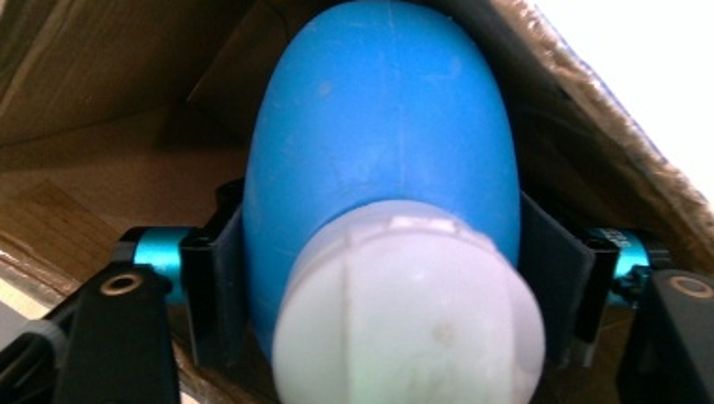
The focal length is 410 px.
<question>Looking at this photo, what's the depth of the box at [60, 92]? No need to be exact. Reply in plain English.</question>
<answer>The range from the camera to the box at [60, 92] is 10 centimetres.</answer>
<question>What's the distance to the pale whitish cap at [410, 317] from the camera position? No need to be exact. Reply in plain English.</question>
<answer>From the viewpoint of this photo, the pale whitish cap at [410, 317] is 5 centimetres away.</answer>
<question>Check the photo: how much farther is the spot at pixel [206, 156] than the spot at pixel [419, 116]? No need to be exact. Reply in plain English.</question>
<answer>The extra depth of the spot at pixel [206, 156] over the spot at pixel [419, 116] is 12 centimetres.</answer>
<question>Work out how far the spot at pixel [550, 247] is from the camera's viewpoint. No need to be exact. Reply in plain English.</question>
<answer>The camera sees the spot at pixel [550, 247] at a depth of 9 centimetres.</answer>
